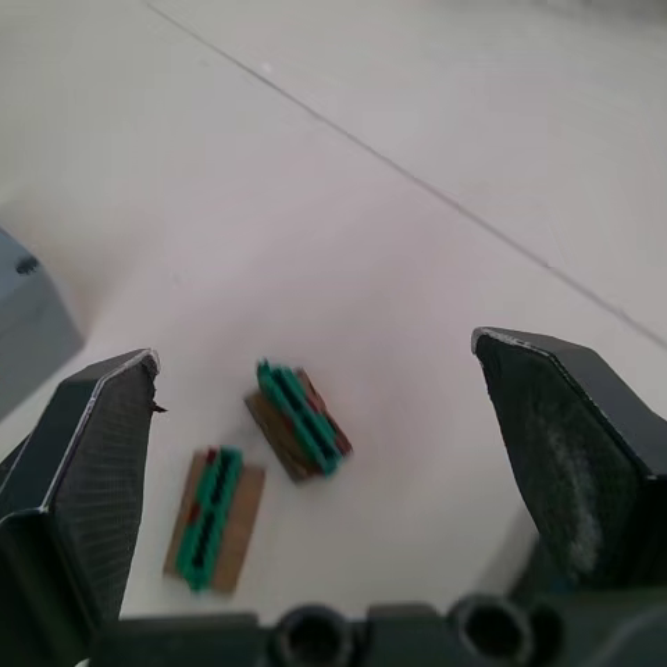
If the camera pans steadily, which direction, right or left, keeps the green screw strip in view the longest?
Left

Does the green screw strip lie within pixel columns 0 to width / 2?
Yes

